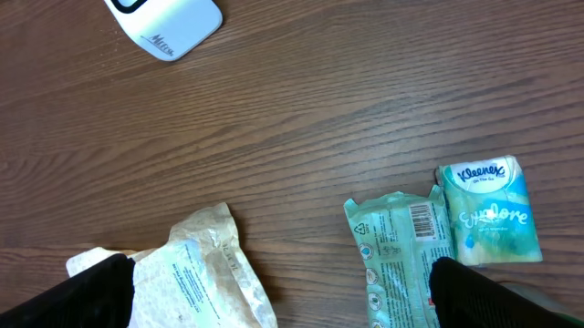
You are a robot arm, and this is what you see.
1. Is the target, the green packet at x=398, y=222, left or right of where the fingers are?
right
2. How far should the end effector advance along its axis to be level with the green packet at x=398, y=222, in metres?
about 0.12m
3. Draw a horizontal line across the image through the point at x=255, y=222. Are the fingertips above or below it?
below
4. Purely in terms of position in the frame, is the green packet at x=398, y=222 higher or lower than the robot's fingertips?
higher
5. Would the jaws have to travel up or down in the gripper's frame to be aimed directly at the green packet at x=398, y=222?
down
